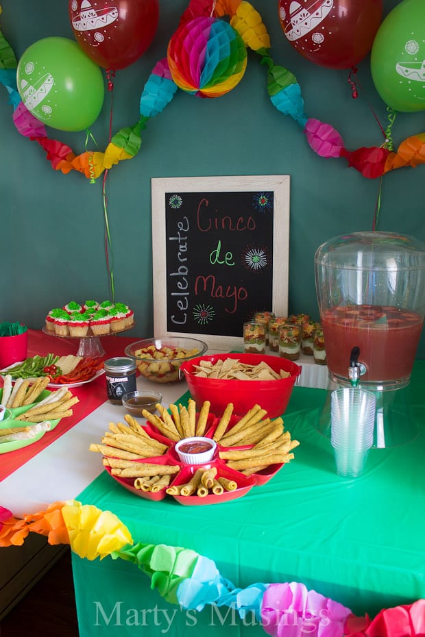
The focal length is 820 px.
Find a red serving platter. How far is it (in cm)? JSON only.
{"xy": [191, 468], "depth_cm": 160.5}
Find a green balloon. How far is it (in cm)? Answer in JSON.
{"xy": [60, 84], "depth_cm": 218.5}
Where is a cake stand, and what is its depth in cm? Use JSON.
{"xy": [89, 342], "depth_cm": 231.4}
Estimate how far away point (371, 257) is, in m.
1.791
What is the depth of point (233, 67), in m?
2.076
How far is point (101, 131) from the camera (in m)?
2.442
